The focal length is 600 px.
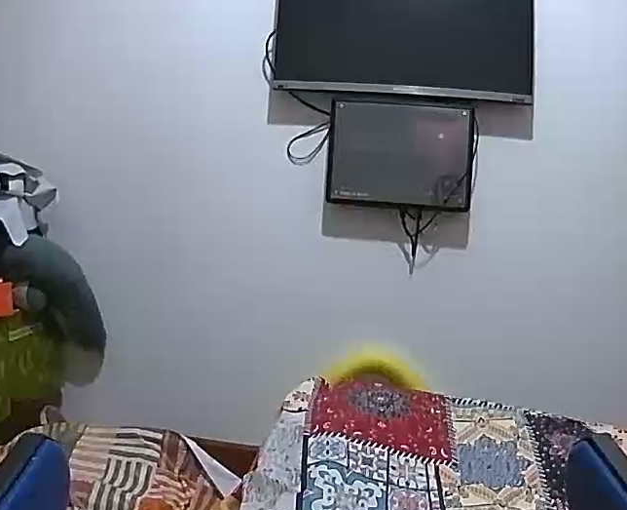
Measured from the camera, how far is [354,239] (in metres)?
1.727

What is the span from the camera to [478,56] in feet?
5.134

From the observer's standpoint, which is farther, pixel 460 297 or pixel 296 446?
pixel 460 297

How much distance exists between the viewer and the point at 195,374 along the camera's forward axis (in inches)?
72.30

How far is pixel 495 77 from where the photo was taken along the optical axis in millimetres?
1562

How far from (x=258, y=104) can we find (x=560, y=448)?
126.3 centimetres

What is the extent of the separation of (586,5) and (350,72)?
29.96 inches

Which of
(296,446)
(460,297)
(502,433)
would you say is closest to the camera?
(296,446)

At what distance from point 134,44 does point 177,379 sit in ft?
3.550

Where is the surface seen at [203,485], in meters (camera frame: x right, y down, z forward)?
(-0.222, 0.462, 1.131)

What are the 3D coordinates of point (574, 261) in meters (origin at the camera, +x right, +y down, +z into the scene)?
(0.763, 0.017, 1.634)

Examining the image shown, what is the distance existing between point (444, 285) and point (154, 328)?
2.963 feet

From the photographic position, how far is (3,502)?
9.1 centimetres

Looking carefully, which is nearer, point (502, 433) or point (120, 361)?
point (502, 433)

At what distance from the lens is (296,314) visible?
1.773 m

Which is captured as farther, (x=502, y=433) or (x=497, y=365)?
(x=497, y=365)

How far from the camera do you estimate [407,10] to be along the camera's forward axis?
158.6cm

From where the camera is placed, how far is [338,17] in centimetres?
161.7

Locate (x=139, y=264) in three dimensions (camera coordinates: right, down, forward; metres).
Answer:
(-0.545, 0.029, 1.825)

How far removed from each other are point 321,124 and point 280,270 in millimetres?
444

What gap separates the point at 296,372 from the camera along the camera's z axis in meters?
1.791

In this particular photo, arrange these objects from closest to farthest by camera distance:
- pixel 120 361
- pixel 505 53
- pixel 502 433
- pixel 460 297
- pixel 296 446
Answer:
pixel 296 446 → pixel 502 433 → pixel 505 53 → pixel 460 297 → pixel 120 361

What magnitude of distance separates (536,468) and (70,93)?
68.44 inches
